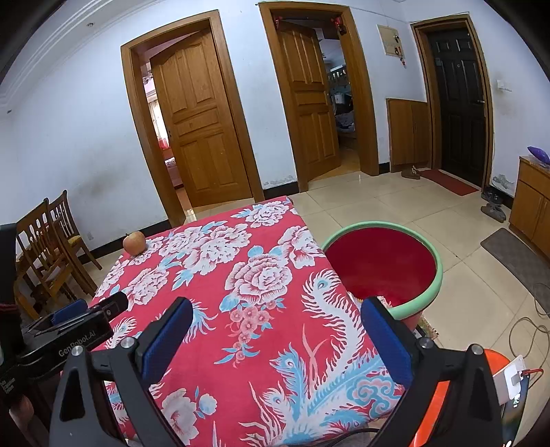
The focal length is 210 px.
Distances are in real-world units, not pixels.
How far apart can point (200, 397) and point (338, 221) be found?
1.450m

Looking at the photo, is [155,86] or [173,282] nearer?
[173,282]

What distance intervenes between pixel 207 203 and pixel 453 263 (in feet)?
7.771

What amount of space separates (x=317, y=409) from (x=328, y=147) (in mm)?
2656

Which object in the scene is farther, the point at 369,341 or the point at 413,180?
the point at 413,180

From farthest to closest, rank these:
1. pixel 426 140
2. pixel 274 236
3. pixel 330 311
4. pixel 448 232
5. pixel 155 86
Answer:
pixel 426 140
pixel 155 86
pixel 448 232
pixel 274 236
pixel 330 311

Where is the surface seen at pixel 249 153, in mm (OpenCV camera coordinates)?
(-244, -774, 1796)

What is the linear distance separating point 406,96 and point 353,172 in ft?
3.984

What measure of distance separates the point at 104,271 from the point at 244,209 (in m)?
1.984

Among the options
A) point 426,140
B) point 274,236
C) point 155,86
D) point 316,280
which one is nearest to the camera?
point 316,280

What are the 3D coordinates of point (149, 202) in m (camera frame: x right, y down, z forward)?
(-1.243, -0.360, 1.791)

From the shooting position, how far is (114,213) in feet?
5.678

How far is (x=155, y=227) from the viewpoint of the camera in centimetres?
193.3

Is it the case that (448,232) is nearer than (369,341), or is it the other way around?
(369,341)

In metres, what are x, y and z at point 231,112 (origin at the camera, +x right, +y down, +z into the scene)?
(-0.420, -1.191, 1.710)

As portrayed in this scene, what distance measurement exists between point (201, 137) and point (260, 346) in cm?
217.6

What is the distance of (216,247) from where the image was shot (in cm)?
44.4

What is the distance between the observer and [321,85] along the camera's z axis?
1988mm

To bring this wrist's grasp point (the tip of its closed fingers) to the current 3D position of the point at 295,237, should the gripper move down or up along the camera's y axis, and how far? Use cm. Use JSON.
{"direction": "up", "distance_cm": 3.9}

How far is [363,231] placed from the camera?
1.427ft

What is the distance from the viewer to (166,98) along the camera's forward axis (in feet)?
5.441

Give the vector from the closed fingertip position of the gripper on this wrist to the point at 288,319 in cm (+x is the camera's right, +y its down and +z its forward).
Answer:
(1.6, 6.8, 12.9)

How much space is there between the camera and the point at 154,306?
12.57 inches

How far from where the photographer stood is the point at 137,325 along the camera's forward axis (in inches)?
11.16

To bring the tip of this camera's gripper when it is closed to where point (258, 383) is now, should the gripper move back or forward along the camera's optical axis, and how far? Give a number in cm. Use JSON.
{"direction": "forward", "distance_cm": 6.0}

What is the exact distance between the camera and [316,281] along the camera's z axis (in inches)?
12.03

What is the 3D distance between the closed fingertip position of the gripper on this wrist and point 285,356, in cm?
13.0
